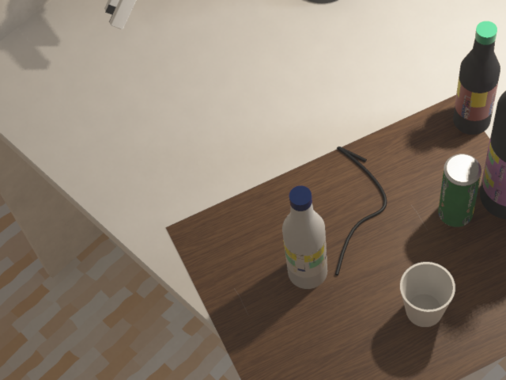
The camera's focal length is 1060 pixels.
**Question:** The can near (459, 190) is how far from the camera (centimetres)? A rough figure will do.
**Answer:** 151

**Question:** Tell me how far into the scene the spot at pixel (192, 336) sits, measured from the camera. Give it in centimetres. A rough figure will do.
**Answer:** 240

**Question:** Would you say the spot at pixel (499, 38) is behind the spot at pixel (440, 301), depth-wise, from the camera's view?
**Answer:** yep

**Question:** Distance of the spot at pixel (353, 154) from camera < 270 cm?
**Answer:** yep

**Question:** Work out how far the bottle near (304, 241) is from the camera's viewpoint. Give it in centimetres. A rough figure will do.
**Answer:** 146

**Question:** depth of the spot at pixel (428, 324)
Give it in centimetres. A rough figure will do.
**Answer:** 153

